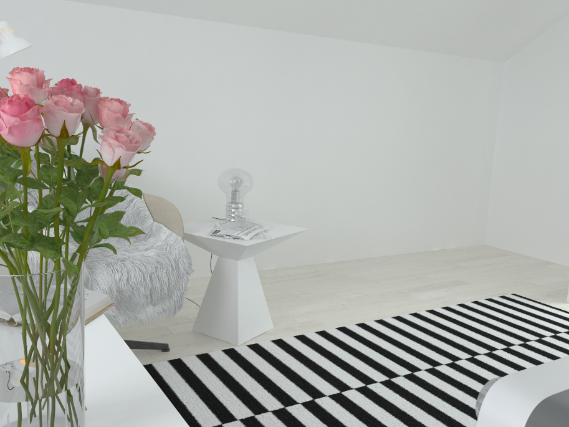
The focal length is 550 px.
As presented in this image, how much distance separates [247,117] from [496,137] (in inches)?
98.5

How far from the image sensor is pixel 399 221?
4.48 m

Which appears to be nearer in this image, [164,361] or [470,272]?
[164,361]

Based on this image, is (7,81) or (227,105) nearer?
(7,81)

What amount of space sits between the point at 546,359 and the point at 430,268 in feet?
5.17

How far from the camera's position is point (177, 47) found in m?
3.29

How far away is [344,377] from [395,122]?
2482mm

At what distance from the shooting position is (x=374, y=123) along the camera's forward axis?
4176 mm

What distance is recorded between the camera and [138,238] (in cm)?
246

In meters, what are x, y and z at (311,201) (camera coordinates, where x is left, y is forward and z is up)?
(-0.20, 3.99, 0.09)

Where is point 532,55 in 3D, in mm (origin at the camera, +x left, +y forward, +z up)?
(-2055, 4583, 1312)

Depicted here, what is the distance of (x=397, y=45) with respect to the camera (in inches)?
163

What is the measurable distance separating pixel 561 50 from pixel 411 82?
1.23 m

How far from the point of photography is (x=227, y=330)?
103 inches

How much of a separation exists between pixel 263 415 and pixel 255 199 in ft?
6.37

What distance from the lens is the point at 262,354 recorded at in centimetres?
250

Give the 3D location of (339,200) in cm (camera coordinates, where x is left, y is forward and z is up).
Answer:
(-41, 413, 10)

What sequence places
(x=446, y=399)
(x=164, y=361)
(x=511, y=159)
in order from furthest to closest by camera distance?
(x=511, y=159) > (x=164, y=361) > (x=446, y=399)

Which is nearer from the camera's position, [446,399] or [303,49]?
[446,399]

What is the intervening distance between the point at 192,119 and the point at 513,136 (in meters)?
2.89

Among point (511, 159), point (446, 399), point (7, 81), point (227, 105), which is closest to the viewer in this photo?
point (446, 399)

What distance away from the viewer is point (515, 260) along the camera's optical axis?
178 inches

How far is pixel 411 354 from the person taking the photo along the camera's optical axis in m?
2.58
